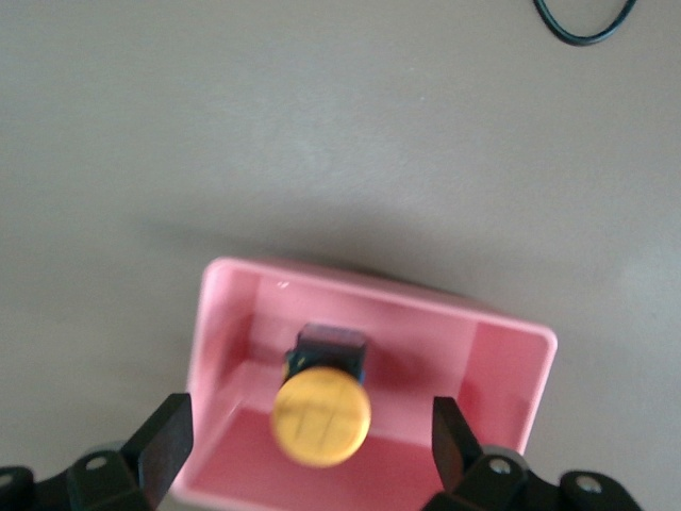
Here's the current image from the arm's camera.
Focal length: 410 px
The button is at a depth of 15.9 centimeters.
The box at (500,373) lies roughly 9.6 centimeters from the fingertips.
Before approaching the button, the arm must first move 0.2 centimeters to the right and 0.1 centimeters down.
